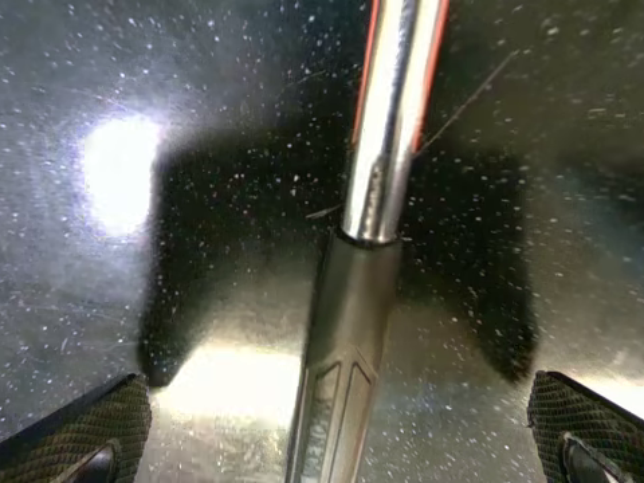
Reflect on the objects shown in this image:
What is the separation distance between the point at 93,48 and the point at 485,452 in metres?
0.124

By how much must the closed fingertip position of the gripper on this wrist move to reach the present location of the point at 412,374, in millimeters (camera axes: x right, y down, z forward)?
(17, 0, 2)

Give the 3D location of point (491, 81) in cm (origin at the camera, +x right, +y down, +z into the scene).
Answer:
(2.9, -2.7, 7.3)

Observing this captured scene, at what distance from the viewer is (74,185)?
8.4 centimetres

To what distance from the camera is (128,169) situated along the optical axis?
3.24 inches

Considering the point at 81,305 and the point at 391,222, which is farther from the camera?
the point at 81,305

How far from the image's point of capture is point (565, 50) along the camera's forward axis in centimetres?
7.1

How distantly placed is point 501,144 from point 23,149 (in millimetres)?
86

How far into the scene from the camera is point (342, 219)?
76 mm

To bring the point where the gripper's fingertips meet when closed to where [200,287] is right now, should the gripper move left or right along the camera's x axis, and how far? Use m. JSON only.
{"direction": "left", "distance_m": 0.030}

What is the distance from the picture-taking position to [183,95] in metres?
0.076

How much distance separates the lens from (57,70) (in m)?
0.075

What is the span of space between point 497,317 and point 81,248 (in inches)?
3.44

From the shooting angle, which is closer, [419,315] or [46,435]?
[46,435]

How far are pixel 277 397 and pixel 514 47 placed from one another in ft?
0.289

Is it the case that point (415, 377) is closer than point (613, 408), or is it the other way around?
point (613, 408)

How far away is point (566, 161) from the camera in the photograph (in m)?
0.079

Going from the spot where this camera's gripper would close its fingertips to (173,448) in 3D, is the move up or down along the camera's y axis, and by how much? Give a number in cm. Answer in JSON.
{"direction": "down", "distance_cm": 2.2}

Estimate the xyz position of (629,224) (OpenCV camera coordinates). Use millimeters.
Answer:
(61, -3, 83)

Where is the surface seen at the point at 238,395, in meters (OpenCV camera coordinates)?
(-0.020, 0.037, 0.105)

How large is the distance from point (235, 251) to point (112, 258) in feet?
0.083

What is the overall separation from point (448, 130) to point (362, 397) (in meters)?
0.054

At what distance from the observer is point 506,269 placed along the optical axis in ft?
0.291

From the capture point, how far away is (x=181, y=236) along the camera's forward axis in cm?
8.8

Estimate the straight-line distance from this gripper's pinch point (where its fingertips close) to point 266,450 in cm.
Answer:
3.2
